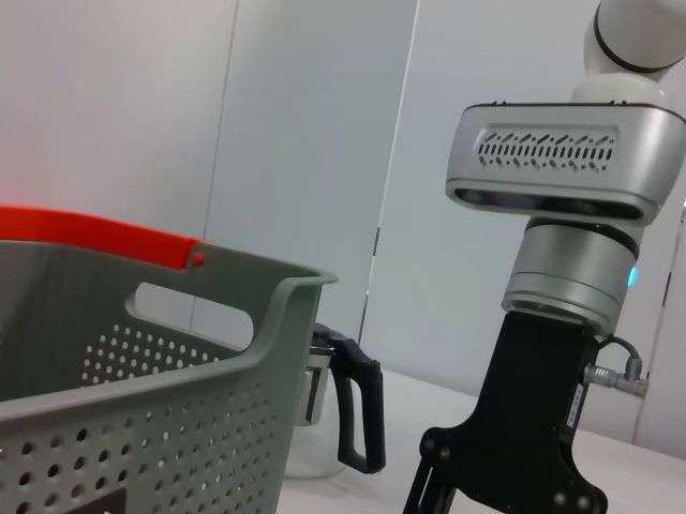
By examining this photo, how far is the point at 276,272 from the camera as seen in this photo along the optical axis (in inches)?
15.85

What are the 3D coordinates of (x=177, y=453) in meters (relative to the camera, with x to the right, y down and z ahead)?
(-0.066, 0.080, 0.273)

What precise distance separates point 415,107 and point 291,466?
0.588m

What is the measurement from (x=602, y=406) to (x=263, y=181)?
1.720ft

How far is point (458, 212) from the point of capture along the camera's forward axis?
0.935 metres

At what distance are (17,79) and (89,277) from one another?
0.145 meters

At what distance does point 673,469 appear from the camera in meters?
0.743

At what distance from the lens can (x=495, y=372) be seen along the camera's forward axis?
348 mm

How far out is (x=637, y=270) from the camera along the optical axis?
84.1 cm

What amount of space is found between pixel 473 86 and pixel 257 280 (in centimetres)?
62.6

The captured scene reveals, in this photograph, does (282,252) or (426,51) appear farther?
(426,51)

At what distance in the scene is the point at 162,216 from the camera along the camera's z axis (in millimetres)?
594

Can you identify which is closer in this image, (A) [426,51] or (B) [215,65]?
(B) [215,65]

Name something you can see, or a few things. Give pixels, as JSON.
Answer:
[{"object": "glass teacup", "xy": [323, 411]}]

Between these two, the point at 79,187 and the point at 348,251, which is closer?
the point at 79,187

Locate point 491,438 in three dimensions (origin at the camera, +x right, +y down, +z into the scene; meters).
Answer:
(0.081, 0.092, 0.341)

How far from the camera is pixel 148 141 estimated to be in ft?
1.848

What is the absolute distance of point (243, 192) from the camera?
689 mm
